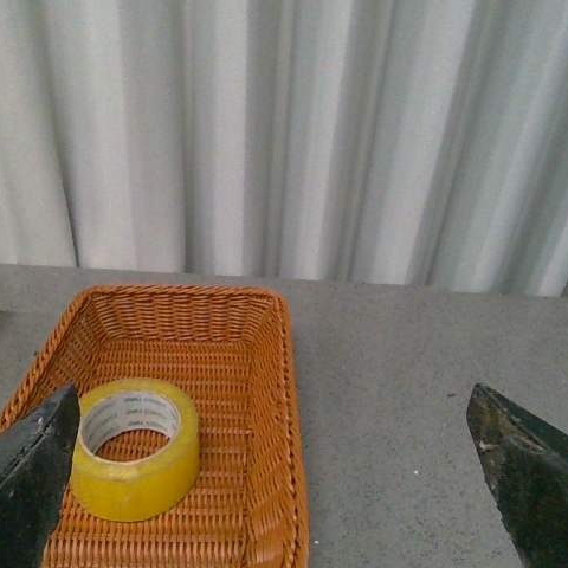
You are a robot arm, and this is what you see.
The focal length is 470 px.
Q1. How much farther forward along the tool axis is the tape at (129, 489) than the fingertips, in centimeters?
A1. 14.5 cm forward.

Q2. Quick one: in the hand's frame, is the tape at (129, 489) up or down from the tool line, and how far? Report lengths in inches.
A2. It's 8.8 in down.

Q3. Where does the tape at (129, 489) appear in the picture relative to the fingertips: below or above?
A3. The tape at (129, 489) appears below the fingertips in the picture.

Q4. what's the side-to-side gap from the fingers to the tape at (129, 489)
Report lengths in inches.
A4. That's 3.1 in to the left.

